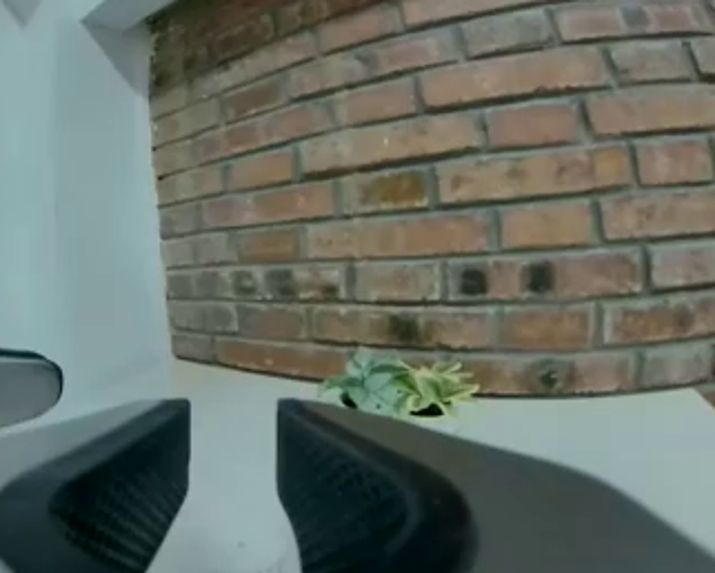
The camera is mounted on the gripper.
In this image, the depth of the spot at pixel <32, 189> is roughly 349 mm.
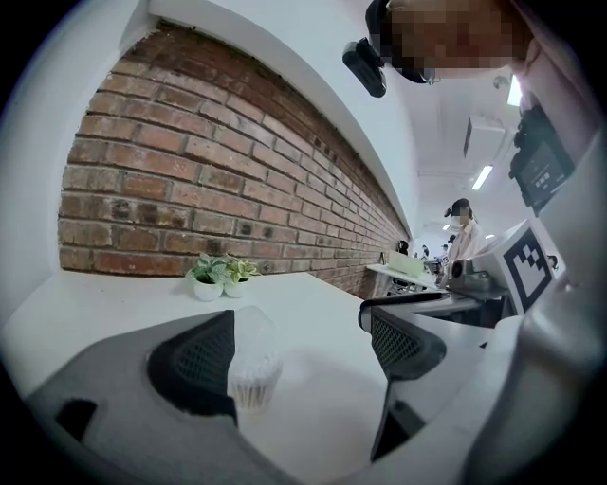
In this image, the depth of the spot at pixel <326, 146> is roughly 573 mm.
